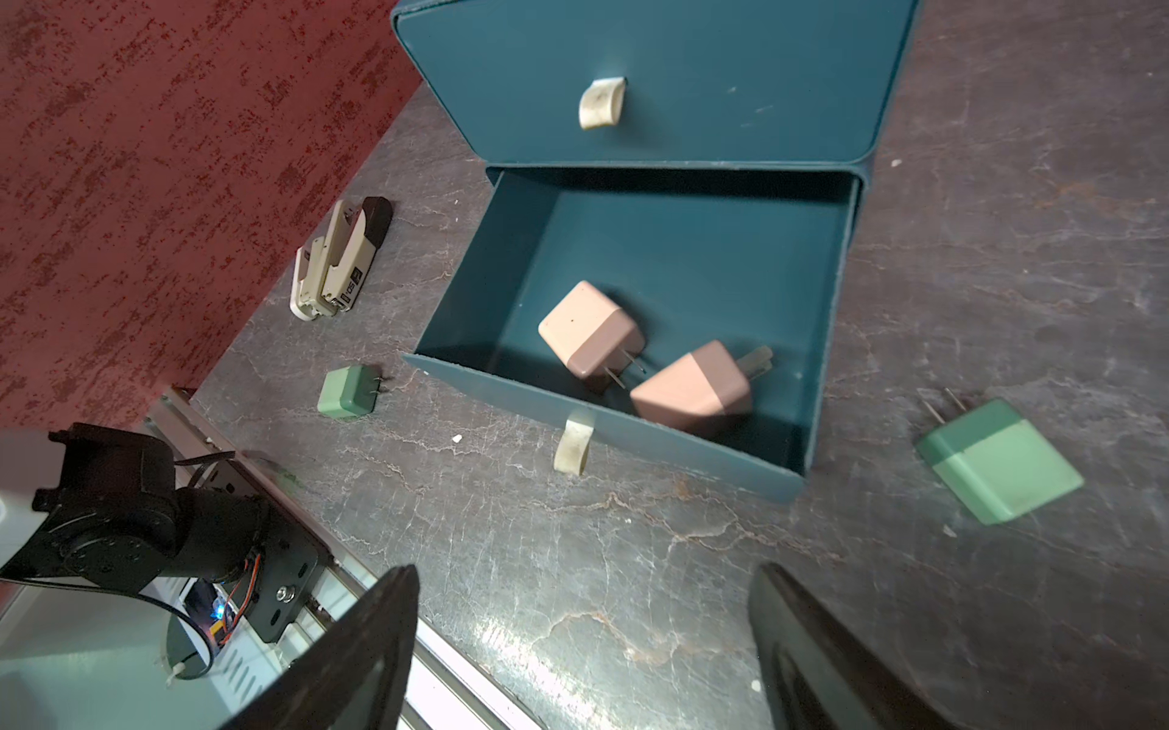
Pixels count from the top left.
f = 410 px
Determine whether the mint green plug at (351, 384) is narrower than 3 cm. No.
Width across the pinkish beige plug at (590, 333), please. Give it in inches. 2.0
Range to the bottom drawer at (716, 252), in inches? 9.3
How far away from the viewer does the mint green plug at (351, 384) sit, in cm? 38.2
